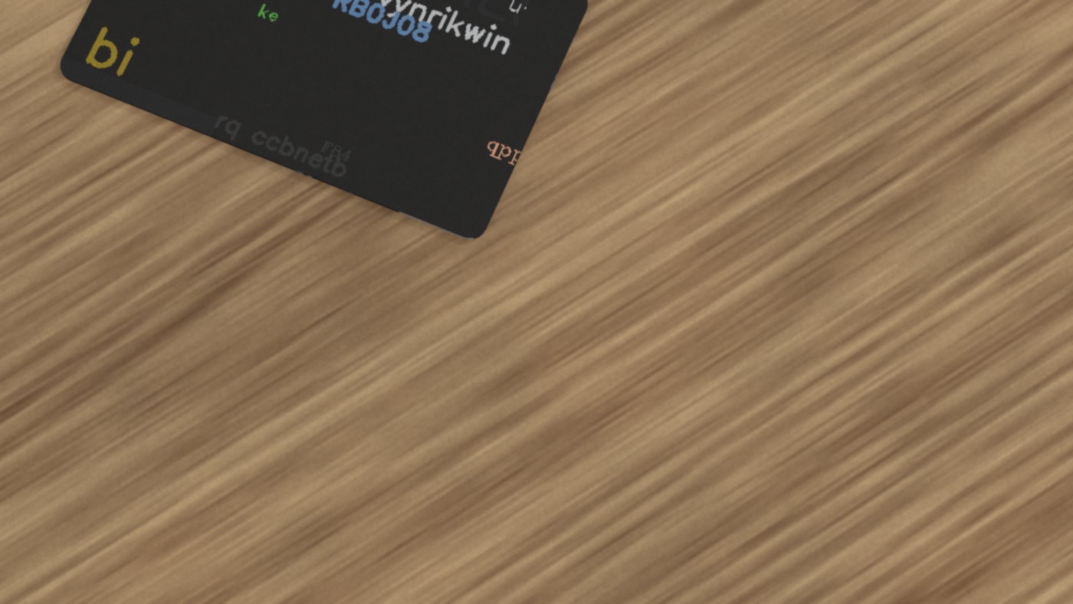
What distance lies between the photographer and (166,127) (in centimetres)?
59.4

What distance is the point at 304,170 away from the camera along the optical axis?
0.591 meters

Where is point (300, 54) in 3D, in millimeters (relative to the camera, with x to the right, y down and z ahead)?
(-44, -46, 598)

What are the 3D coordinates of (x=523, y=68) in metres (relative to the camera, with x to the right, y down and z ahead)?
(-0.002, -0.043, 0.597)

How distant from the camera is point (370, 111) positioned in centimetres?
59.4

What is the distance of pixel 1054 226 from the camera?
0.588 m

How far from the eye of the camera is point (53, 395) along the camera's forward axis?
57.7 centimetres

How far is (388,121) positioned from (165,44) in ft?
0.147

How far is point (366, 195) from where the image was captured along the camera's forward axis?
1.932 feet

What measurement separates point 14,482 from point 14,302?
0.111 ft

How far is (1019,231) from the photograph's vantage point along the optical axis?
588mm

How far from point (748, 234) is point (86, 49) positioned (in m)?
0.128

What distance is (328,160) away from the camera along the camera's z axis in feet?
1.940

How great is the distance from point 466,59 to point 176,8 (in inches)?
2.18

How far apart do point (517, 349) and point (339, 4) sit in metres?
0.075

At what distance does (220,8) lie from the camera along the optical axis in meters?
0.601

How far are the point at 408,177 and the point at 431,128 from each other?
10 mm

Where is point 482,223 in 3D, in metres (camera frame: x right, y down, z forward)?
(-0.010, -0.014, 0.587)
